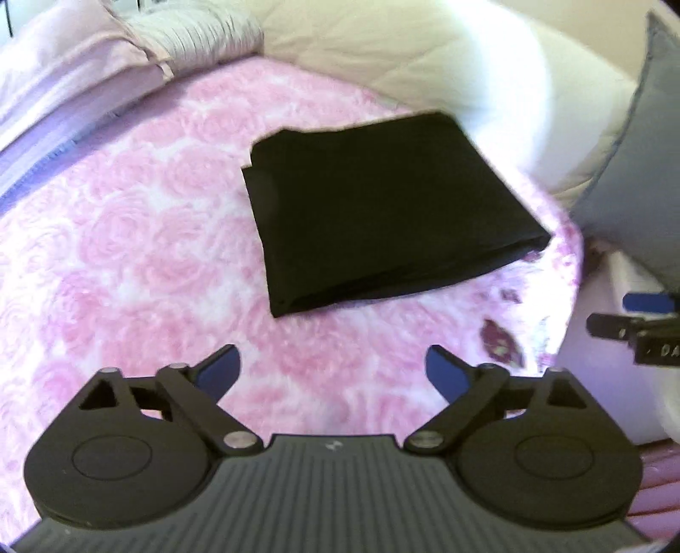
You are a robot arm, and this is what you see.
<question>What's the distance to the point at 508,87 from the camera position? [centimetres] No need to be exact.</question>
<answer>40 cm from the camera.</answer>
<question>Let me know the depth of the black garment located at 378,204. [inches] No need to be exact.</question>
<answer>About 14 in from the camera.</answer>
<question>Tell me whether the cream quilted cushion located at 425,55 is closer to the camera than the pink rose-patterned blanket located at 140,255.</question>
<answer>No.</answer>
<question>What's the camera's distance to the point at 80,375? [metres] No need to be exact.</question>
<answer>Close to 0.25 m.</answer>
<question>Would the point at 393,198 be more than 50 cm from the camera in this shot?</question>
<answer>No.</answer>
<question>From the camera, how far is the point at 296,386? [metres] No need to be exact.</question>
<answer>It's 0.27 m away.</answer>
